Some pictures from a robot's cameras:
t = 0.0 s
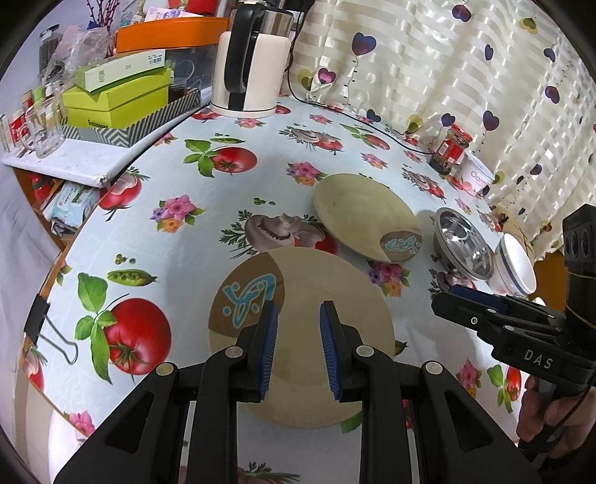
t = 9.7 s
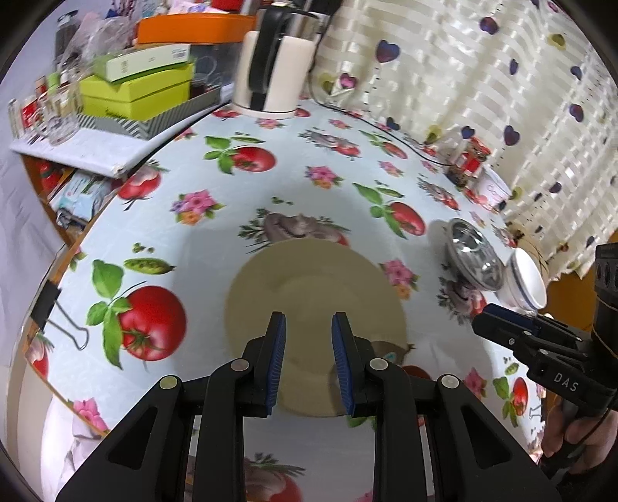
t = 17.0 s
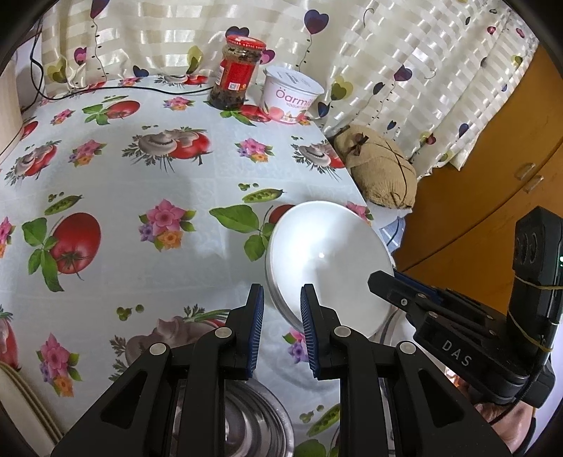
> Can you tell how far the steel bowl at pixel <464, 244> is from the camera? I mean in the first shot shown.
Maybe 29.2 cm.
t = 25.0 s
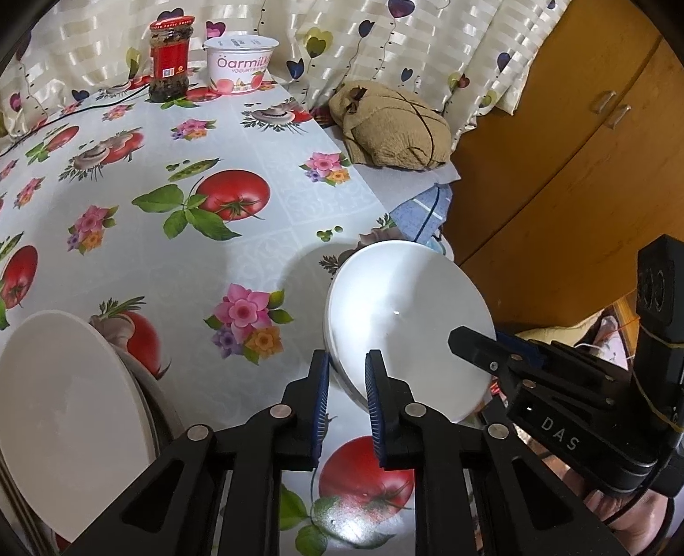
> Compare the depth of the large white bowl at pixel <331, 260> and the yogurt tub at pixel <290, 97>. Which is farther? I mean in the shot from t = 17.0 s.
That's the yogurt tub.
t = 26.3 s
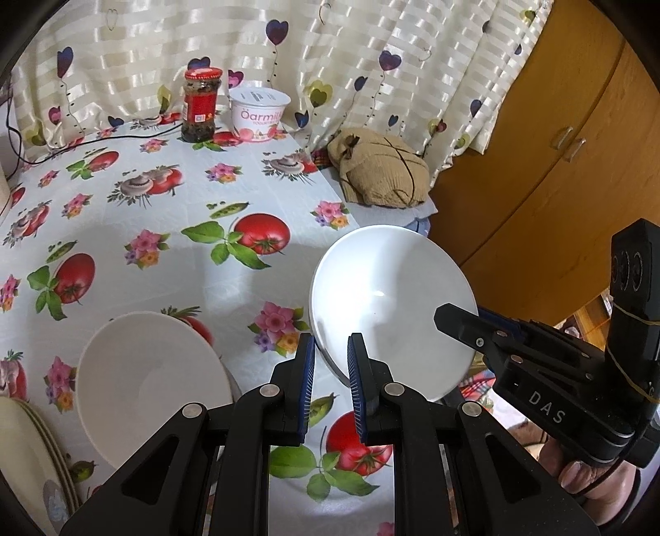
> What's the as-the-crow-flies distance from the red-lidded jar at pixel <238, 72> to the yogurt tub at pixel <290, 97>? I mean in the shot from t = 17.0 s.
My estimate is 10.0 cm.
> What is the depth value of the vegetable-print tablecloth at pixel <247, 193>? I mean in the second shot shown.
27.1 cm or so.
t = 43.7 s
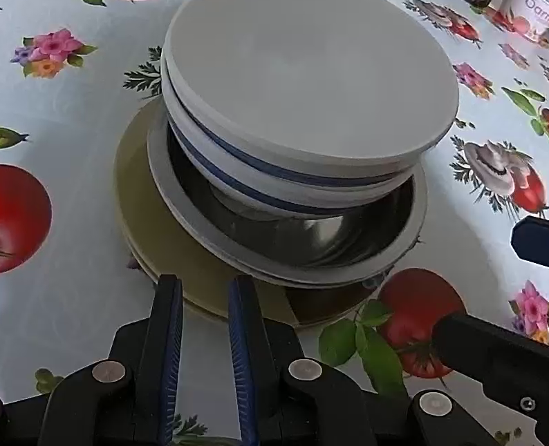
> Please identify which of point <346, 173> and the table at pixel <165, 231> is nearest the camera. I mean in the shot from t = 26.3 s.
The table at pixel <165, 231> is in front.
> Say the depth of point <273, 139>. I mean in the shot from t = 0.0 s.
It's 35.2 cm away.
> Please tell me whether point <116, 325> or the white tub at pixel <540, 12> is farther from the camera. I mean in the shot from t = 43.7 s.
The white tub at pixel <540, 12> is the farther one.
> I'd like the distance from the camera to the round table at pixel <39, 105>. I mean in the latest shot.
Estimated at 22.5 cm.
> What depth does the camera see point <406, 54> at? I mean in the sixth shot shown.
15.3 cm or so.
